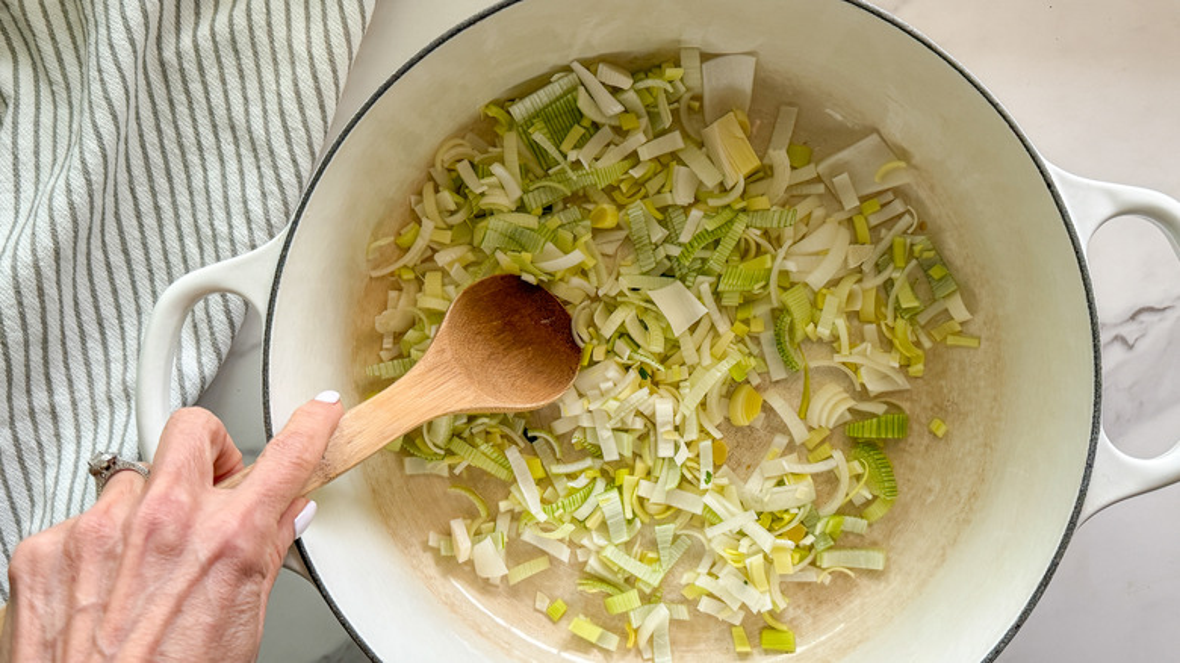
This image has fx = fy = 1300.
Camera distance of the spoon handle at (381,421)?
A: 46.1 centimetres
B: 31.9 centimetres
C: 15.3 centimetres
D: 22.1 centimetres
A
Report the depth value at the white leek slice at (864,165).
A: 52.5 centimetres
B: 92.1 centimetres
A
I'd like to know the distance between the wooden spoon at (465,371) and the spoon handle at (381,421).
A: 4.5 centimetres
B: 2.0 centimetres
A
